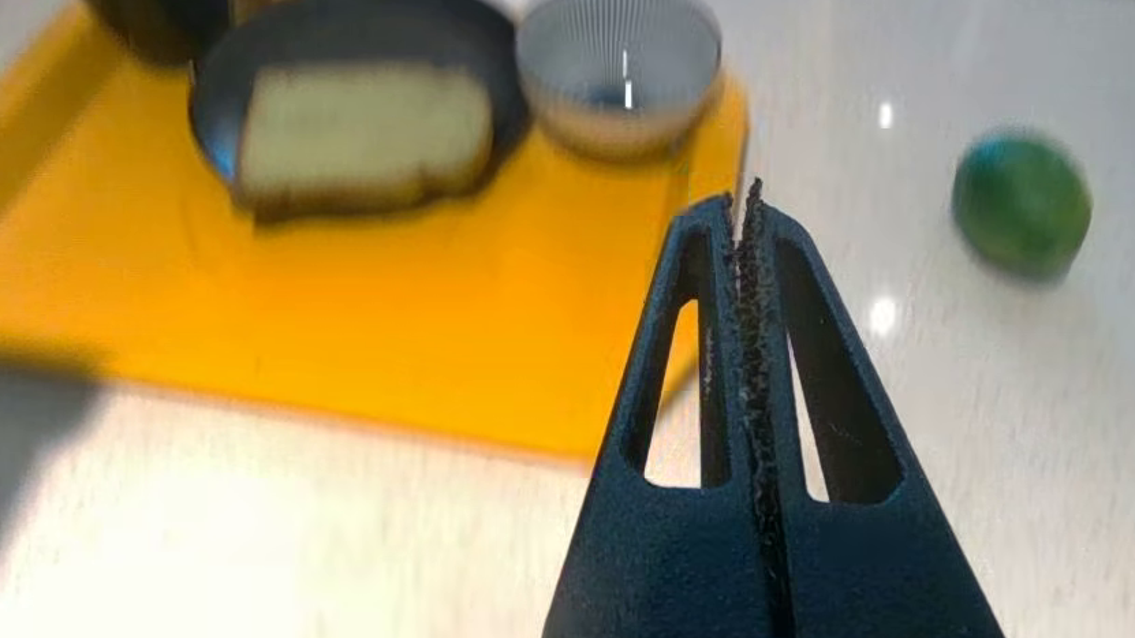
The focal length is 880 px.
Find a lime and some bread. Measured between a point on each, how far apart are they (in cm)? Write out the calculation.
Lime: pixel (1023, 206), depth ≈ 45.0 cm
Bread: pixel (368, 135), depth ≈ 47.8 cm
Gap across the image ≈ 34.7 cm
Depth gap = 47.8 - 45.0 = 2.8 cm
Total distance = √(gap across the image² + depth gap²) = √(34.7² + 2.8²) = 34.8 cm
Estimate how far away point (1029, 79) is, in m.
0.578
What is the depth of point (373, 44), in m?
0.542
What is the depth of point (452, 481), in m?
0.401
